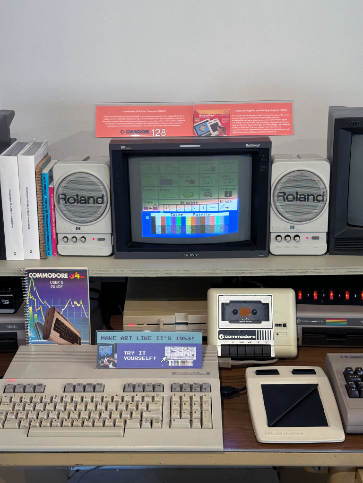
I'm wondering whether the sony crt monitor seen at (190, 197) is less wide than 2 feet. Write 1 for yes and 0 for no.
1
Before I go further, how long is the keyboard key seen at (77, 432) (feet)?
0.6 feet.
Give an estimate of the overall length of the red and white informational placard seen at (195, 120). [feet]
1.4 feet.
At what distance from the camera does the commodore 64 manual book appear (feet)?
5.3 feet.
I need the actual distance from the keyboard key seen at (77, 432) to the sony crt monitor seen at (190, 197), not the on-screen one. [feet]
1.7 feet.
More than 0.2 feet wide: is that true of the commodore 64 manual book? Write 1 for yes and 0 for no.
1
